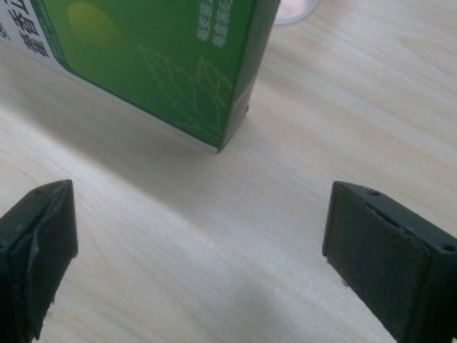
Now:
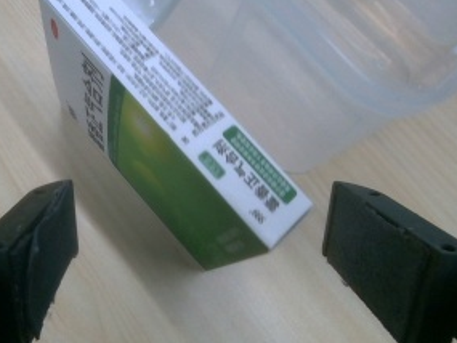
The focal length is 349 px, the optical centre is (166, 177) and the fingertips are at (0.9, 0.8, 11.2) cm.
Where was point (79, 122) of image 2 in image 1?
[13, 41]
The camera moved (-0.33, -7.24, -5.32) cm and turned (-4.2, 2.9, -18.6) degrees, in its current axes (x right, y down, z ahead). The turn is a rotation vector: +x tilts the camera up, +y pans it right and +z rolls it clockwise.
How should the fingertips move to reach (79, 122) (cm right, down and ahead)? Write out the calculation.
Match in image 1: (13, 41)
Lens distortion: small
With the camera's turn undone = (13, 41) rotated by (4.2, -2.9, 18.6) degrees = (45, -40)
Shift in y = -40 − 122 = -162 px
Pixels from centre = -40 − 177 = -217 px
Depth = (focal length × move down − pixels from centre × move ahead) ÷ shift = (349 × (-7.24) − (-217) × (-5.32)) ÷ (-162) = (-2526.76 − 1154.44) ÷ (-162) = -3681.2 ÷ (-162) = 22.7 cm
Right of the camera = (x − centre x) × depth ÷ focal length = (79 − 166) × 22.7 ÷ 349 = -5.7 cm
Down from the camera = (y − centre y) × depth ÷ focal length = (122 − 177) × 22.7 ÷ 349 = -3.6 cm
Offset = (right, down, depth) − fingertips = (-5.7, -3.6, 22.7) − (0.9, 0.8, 11.2) = (-6.6, -4.4, 11.5) cm
Between the fingers? no
